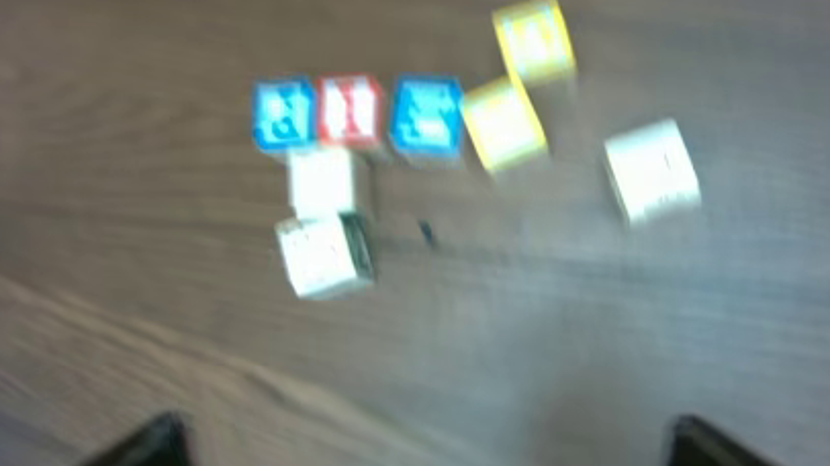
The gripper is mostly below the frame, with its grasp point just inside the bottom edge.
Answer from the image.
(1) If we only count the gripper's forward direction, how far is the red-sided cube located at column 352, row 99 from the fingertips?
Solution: Roughly 0.234 m ahead of the tips.
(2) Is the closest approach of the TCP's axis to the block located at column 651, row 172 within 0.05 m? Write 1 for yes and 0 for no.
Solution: 0
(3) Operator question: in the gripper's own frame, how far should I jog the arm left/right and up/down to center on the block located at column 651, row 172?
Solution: It's 0.091 m to the right and 0.029 m down.
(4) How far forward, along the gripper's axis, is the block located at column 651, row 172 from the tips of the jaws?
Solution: 0.182 m more.
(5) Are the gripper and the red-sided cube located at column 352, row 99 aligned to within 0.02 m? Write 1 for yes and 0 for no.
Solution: 0
